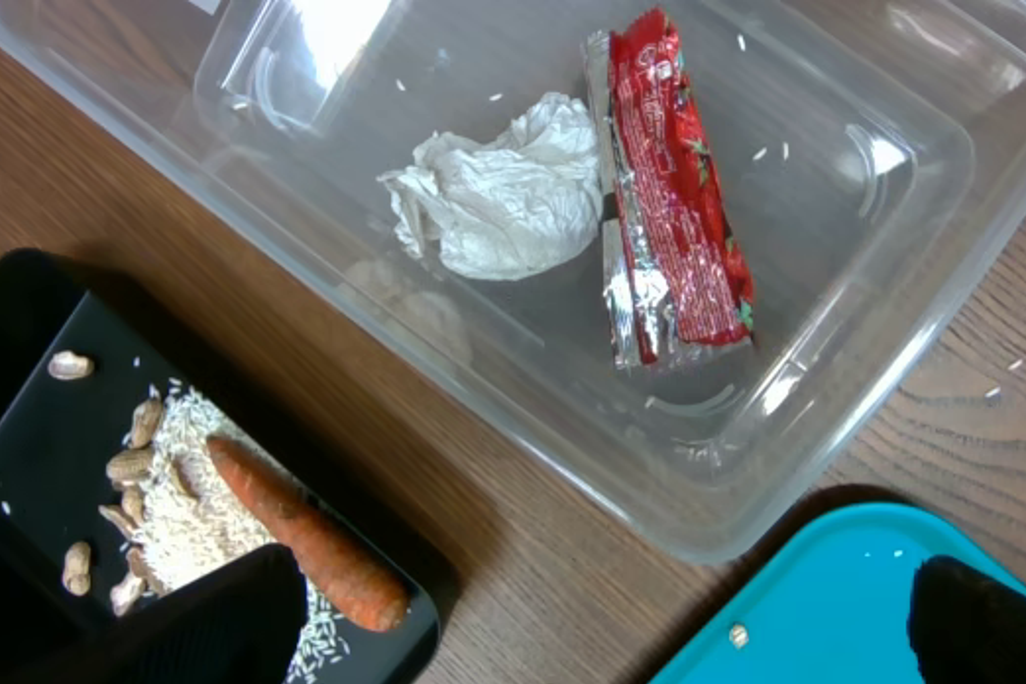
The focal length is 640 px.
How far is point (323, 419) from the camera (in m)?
0.318
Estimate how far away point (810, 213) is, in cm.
28.0
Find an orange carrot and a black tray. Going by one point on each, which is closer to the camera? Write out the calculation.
Orange carrot: at (360, 586), depth ≈ 28.9 cm
Black tray: at (54, 423), depth ≈ 33.2 cm
Depths: 28.9 < 33.2
Closer to the camera: orange carrot
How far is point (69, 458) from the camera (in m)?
0.332
